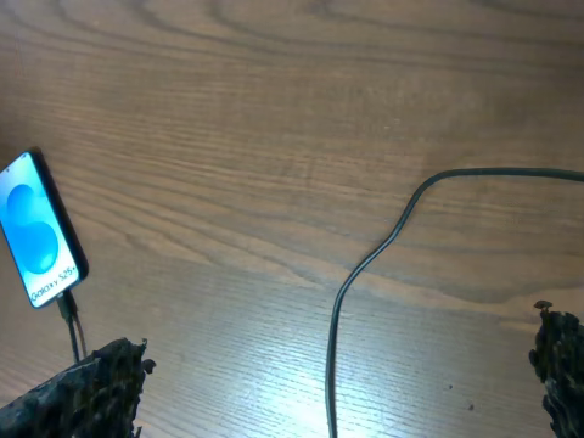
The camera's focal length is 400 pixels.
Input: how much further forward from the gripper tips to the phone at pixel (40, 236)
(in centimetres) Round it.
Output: 29
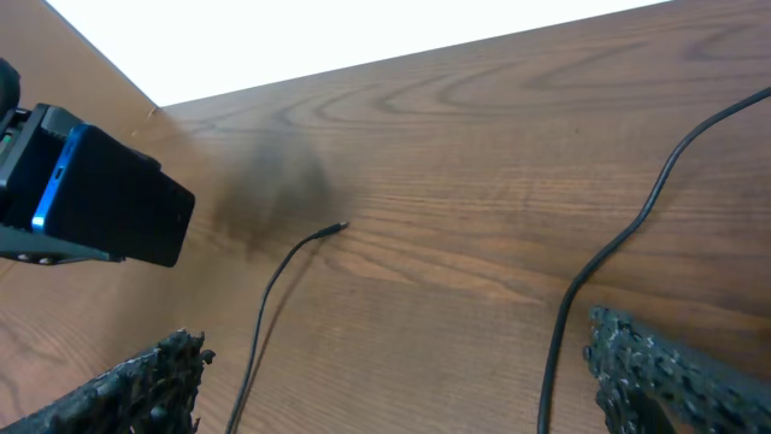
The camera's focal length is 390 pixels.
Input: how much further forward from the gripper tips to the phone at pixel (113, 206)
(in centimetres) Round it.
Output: 17
